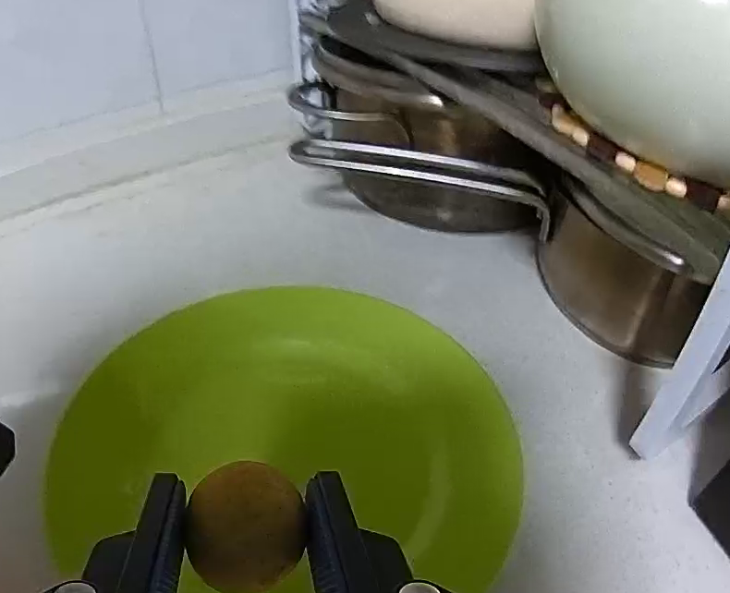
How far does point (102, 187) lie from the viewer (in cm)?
44.5

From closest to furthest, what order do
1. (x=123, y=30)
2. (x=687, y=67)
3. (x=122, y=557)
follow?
(x=122, y=557)
(x=687, y=67)
(x=123, y=30)

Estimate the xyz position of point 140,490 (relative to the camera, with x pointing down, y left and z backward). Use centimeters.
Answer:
(8.9, 10.0, -23.4)

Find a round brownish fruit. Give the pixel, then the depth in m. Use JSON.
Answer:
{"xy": [247, 527], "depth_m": 0.098}

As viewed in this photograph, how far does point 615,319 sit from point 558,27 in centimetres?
16.5

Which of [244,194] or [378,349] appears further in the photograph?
[244,194]

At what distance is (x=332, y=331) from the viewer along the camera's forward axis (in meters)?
0.31

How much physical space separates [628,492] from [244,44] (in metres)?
0.44

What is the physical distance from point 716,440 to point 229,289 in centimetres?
31.2

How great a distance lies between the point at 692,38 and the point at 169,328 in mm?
286

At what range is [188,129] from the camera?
45.7 cm

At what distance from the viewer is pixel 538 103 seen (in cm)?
27.9

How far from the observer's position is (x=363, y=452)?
10.28 inches

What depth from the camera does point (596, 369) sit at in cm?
31.4

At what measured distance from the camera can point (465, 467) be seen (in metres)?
0.25

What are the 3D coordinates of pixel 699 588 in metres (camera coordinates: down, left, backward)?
(0.130, -0.167, -0.211)

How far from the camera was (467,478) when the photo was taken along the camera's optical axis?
24.2 centimetres

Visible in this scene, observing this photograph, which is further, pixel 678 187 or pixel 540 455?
pixel 540 455
